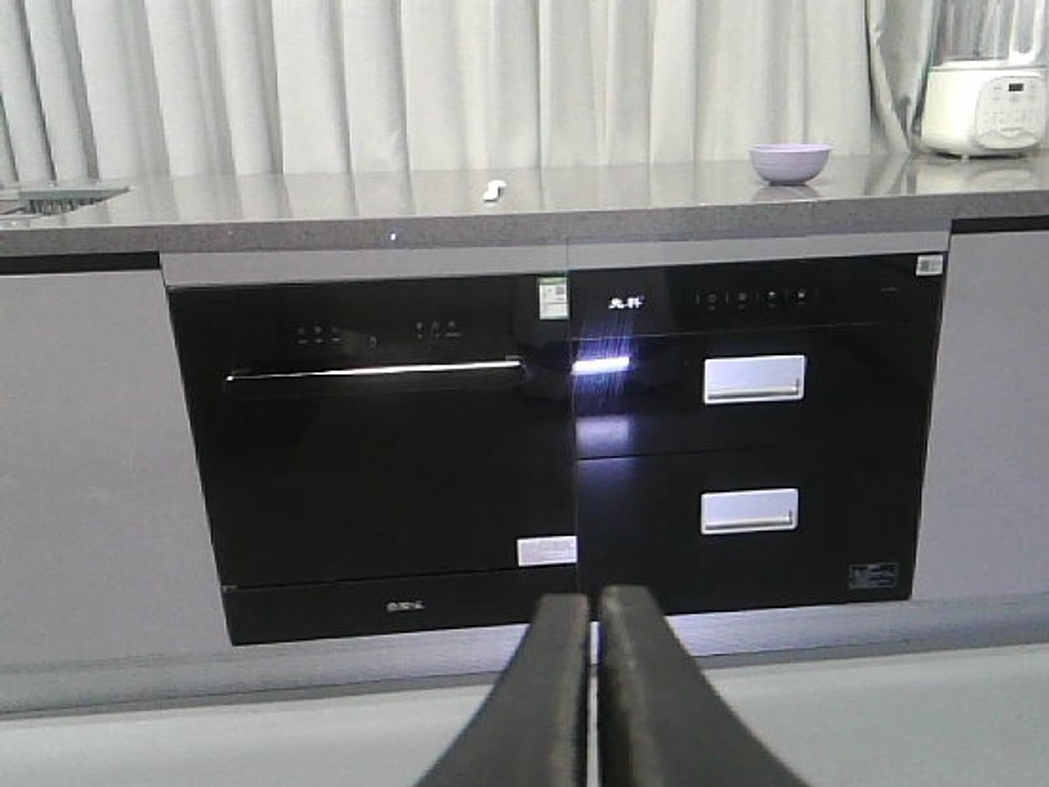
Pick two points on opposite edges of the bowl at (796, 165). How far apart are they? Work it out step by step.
Real size ~ 11.4 cm
Edges: (753, 165), (825, 165)
Size in pixels = 825 - 753 = 72 px
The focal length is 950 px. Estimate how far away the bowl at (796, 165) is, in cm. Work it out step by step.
Depth = focal length * real size / size in pixels = 950 * 11.4 / 72 = 150.4 cm
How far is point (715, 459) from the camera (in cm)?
156.5
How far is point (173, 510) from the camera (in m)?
1.508
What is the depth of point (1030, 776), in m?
1.421
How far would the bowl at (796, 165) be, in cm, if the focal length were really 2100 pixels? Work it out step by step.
Depth = focal length * real size / size in pixels = 2100 * 11.4 / 72 = 332.5 cm
